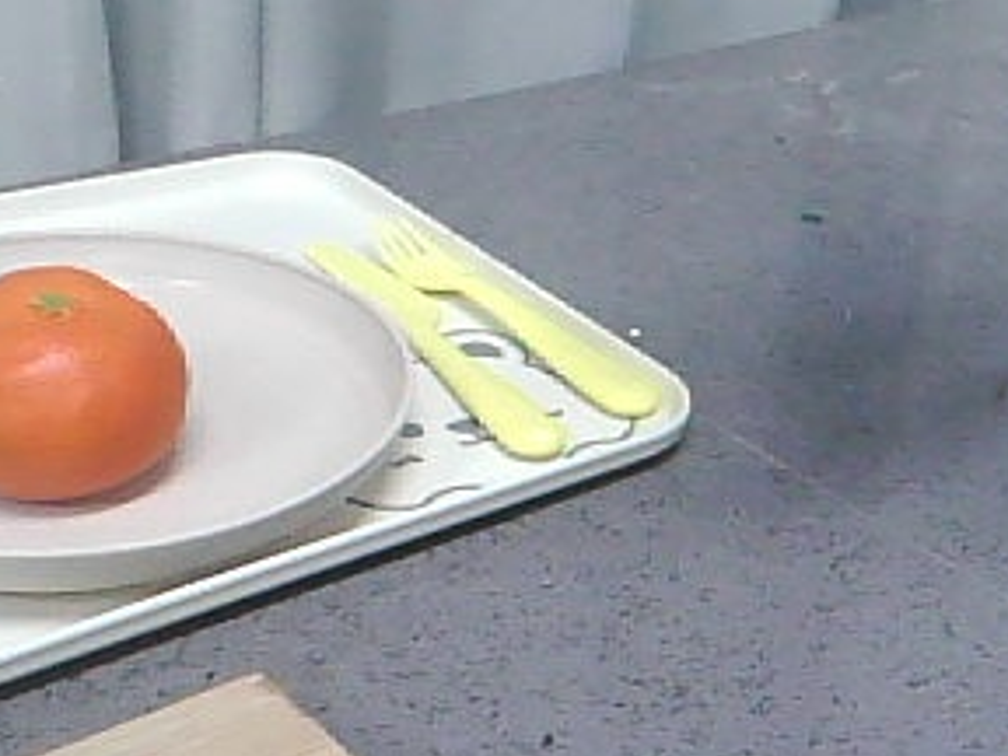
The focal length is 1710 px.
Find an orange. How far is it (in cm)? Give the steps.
Position in the image: (54, 379)
Edge pixels: (54, 267), (54, 498)
Apparent size = 498 − 267 = 231 px
Actual size ≈ 6.6 cm
Distance from the camera = focal length × actual size ÷ apparent size = 1710 × 6.6 ÷ 231 = 48.9 cm
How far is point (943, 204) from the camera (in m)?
0.80
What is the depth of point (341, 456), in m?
0.54
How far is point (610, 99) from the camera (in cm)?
86.3
